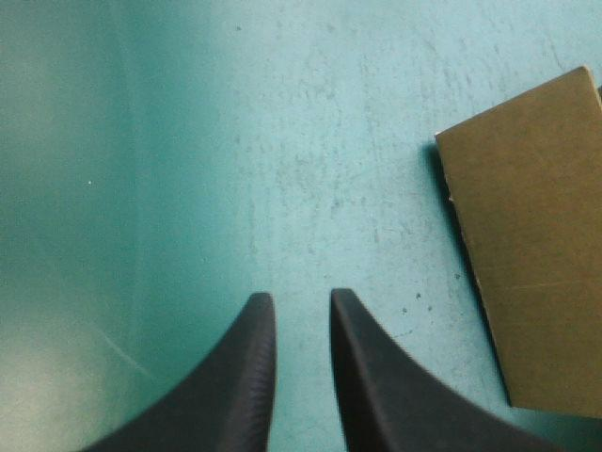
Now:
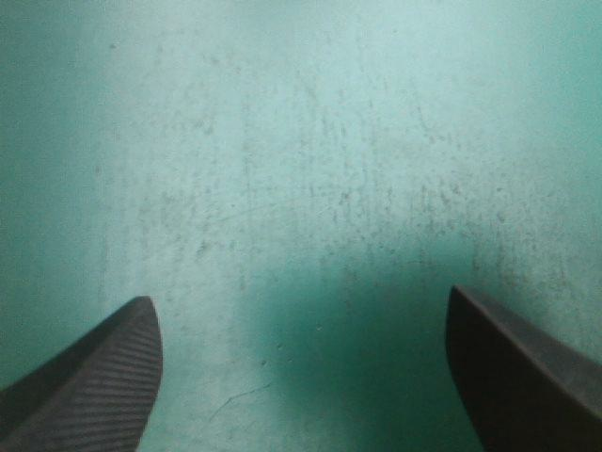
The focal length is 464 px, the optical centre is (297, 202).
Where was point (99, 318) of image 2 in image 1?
[251, 270]
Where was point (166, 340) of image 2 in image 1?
[311, 290]
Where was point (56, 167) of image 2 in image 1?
[204, 140]
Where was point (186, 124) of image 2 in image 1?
[310, 91]
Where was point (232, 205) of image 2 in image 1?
[360, 163]
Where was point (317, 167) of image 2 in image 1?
[442, 119]
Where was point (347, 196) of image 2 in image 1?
hidden
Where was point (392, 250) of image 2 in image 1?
hidden
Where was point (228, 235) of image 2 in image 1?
[358, 192]
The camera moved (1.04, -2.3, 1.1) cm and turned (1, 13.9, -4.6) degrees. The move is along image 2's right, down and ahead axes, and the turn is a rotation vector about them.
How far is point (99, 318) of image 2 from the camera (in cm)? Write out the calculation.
Match in image 1: (251, 270)
Lens distortion: small
Without the rotation = (251, 270) rotated by (-1, -13.9, 4.6) degrees = (126, 274)
Shift in y = 274 - 318 = -44 px
Pixels from centre = 274 - 202 = 72 px
Depth = (focal length × move down - pixels from centre × move ahead) / shift = (464 × (-2.3) - 72 × 1.1) / (-44) = (-1067.2 - 79.2) / (-44) = -1146.4 / (-44) = 26.1 cm
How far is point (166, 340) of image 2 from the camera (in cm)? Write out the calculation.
Match in image 1: (311, 290)
Lens distortion: small
Without the rotation = (311, 290) rotated by (-1, -13.9, 4.6) degrees = (189, 297)
Shift in y = 297 - 340 = -43 px
Pixels from centre = 297 - 202 = 95 px
Depth = (focal length × move down - pixels from centre × move ahead) / shift = (464 × (-2.3) - 95 × 1.1) / (-43) = (-1067.2 - 104.5) / (-43) = -1171.7 / (-43) = 27.2 cm
